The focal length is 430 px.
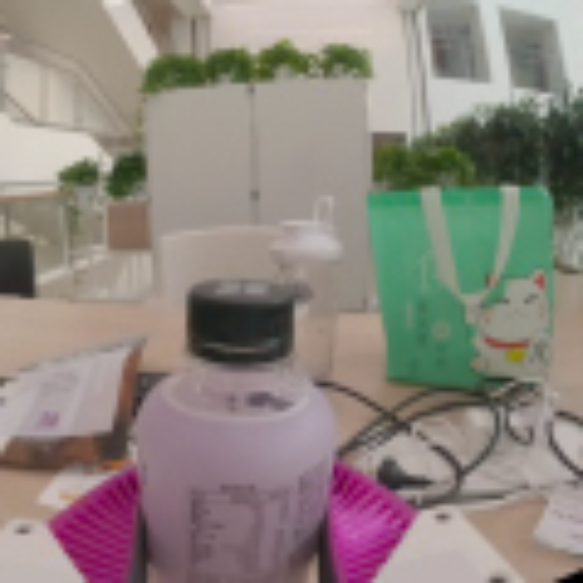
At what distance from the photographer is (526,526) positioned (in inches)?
10.95

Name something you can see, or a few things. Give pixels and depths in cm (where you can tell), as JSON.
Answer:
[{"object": "green bag", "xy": [458, 276], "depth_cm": 50.2}, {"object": "clear plastic bottle", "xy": [237, 482]}]

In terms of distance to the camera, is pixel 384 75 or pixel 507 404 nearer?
pixel 507 404

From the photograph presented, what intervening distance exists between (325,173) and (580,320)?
7.113 ft

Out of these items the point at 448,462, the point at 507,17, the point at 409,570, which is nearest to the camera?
the point at 409,570

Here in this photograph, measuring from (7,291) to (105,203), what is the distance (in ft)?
6.43

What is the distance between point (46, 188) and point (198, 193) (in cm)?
269.1

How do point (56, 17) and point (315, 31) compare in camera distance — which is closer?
point (56, 17)

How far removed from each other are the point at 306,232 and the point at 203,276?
54.2 cm

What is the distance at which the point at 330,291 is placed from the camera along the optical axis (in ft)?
1.73

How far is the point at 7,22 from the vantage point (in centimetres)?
354.1

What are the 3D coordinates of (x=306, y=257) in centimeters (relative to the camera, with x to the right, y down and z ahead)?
(1.8, -4.0, 49.7)

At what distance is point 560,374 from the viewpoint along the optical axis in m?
0.57

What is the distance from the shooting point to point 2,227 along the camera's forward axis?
388.4cm

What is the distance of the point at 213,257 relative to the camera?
0.99 metres

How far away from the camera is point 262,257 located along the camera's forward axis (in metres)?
0.99

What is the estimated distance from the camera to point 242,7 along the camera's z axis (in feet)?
21.42

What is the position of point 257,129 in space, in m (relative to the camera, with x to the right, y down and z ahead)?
(-0.210, -1.092, 2.747)
